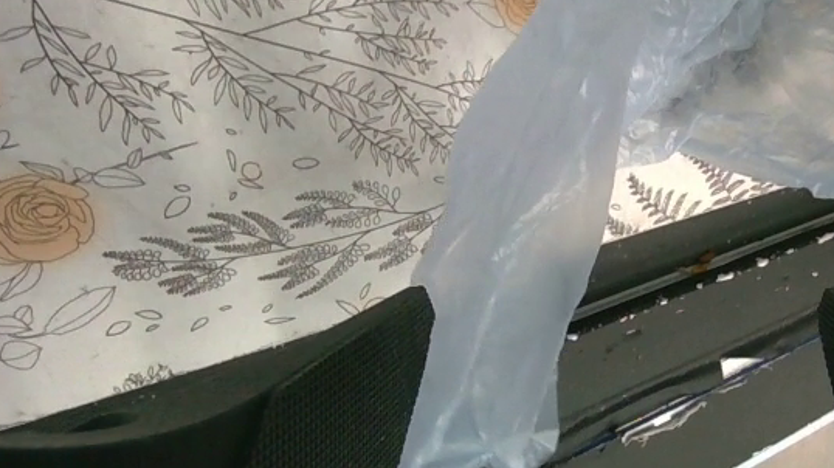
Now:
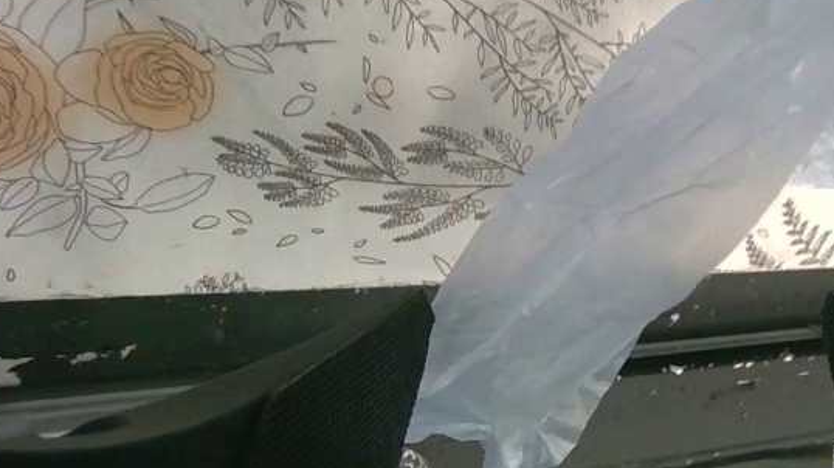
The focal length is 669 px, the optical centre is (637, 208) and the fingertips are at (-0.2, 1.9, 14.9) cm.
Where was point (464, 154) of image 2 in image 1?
[340, 209]
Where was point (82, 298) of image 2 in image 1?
[16, 425]
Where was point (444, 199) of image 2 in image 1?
[333, 251]
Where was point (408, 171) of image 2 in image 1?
[294, 236]
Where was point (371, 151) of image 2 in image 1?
[255, 228]
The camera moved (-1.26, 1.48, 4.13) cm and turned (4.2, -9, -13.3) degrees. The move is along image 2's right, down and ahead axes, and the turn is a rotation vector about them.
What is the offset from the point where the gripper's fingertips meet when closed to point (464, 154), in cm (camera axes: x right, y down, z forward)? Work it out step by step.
In image 1: (340, 209)
Lens distortion: small
Without the rotation = (340, 209) rotated by (-4.2, 9, 13.3) degrees = (460, 203)
Parallax in y = 203 - 154 = 49 px
Pixels from centre = 203 - 208 = -5 px
Depth = (focal length · move down - pixels from centre · move ahead) / parallax = (669 · 1.48 - (-5) · 4.13) / 49 = (990.12 - (-20.65)) / 49 = 1010.77 / 49 = 20.6 cm
Right of the camera = (x - centre x) · depth / focal length = (464 - 637) · 20.6 / 669 = -5.3 cm
Down from the camera = (y - centre y) · depth / focal length = (154 - 208) · 20.6 / 669 = -1.7 cm
From the fingertips = (right, down, depth) - fingertips = (-5.3, -1.7, 20.6) - (-0.2, 1.9, 14.9) = (-5.1, -3.6, 5.7) cm
Is that point where the fingertips would close? no
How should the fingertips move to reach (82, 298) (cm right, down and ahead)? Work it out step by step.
In image 1: (16, 425)
Lens distortion: small
Without the rotation = (16, 425) rotated by (-4.2, 9, 13.3) degrees = (146, 326)
Parallax in x = 146 - 82 = 64 px
Pixels from centre = 146 - 637 = -491 px
Depth = (focal length · move right - pixels from centre · move ahead) / parallax = (669 · (-1.26) - (-491) · 4.13) / 64 = (-842.94 - (-2027.83)) / 64 = 1184.89 / 64 = 18.5 cm
Right of the camera ≈ -15.6 cm
Down from the camera ≈ 2.5 cm
From the fingertips = (right, down, depth) - fingertips = (-15.6, 2.5, 18.5) - (-0.2, 1.9, 14.9) = (-15.4, 0.6, 3.6) cm
Is that point where the fingertips would close? no
